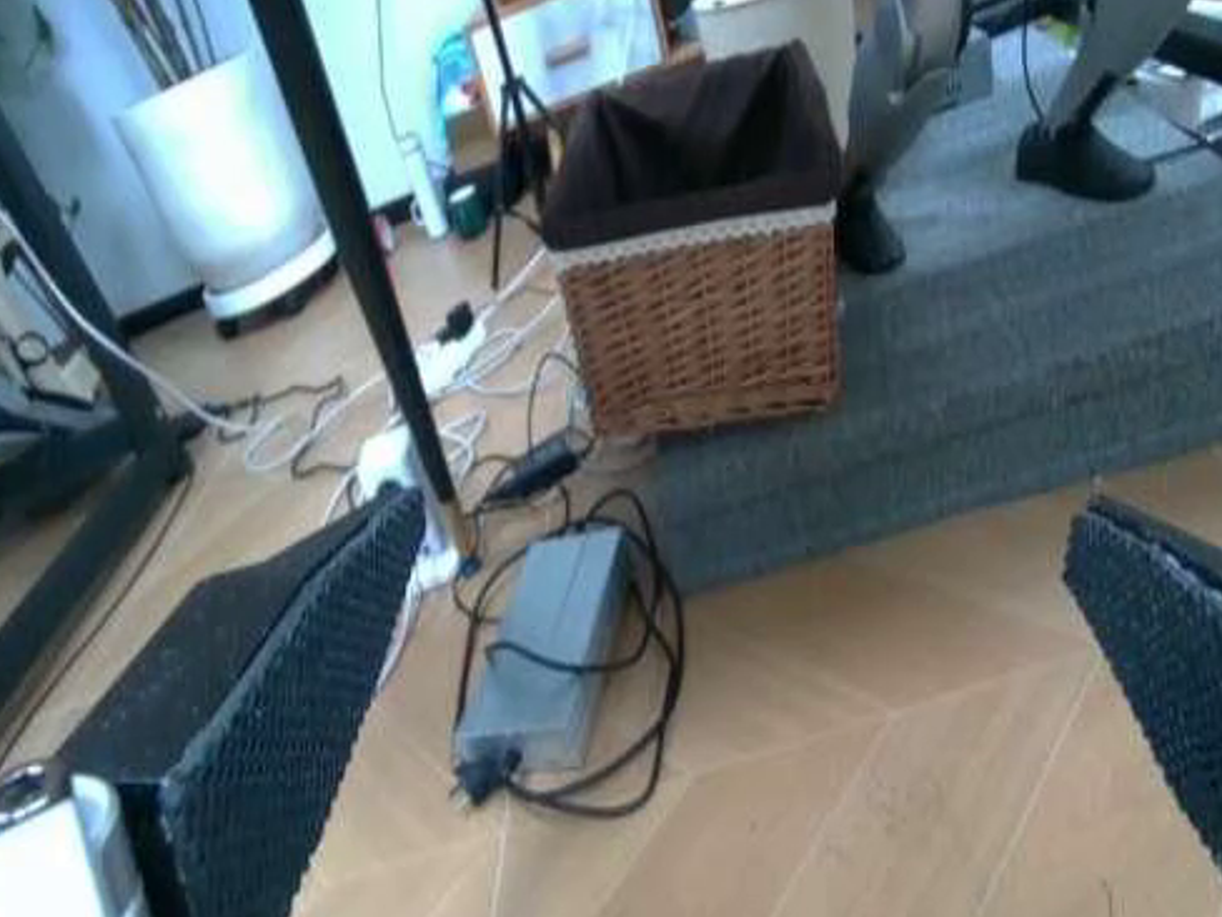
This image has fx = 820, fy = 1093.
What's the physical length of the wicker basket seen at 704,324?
28.3cm, roughly.
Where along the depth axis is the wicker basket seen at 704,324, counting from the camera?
89.3cm, roughly.
